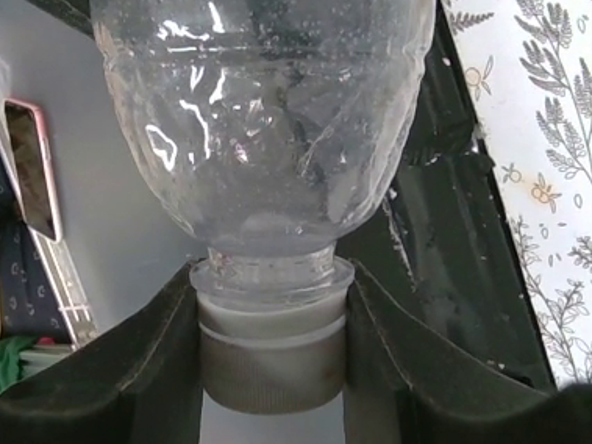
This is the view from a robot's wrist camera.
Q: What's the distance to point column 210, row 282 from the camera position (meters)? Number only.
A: 0.12
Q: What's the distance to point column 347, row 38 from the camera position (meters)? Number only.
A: 0.09
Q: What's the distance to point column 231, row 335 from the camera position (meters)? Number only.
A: 0.11
